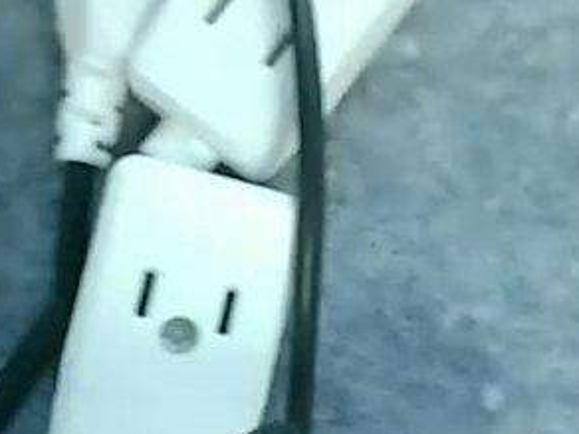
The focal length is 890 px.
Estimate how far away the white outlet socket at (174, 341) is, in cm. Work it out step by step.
Real span ≈ 2.8 cm
Opposite edges: (74, 316), (272, 366)
Span in pixels = √((272 − 74)² + (366 − 316)²) = 204 px
Distance from the camera = focal length × real span / span in pixels = 890 × 2.8 / 204 = 12.2 cm
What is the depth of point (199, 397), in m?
0.127
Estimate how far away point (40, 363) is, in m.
0.144
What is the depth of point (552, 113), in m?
0.159
